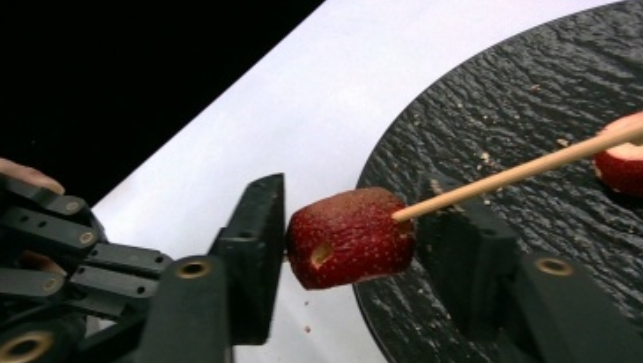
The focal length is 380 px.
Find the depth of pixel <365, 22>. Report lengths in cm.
40 centimetres
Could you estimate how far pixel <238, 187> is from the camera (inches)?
13 inches
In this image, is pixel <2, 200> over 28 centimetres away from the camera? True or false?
false
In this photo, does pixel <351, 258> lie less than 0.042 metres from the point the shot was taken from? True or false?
false
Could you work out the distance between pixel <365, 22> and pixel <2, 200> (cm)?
34 centimetres
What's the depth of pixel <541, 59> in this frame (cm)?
20 centimetres
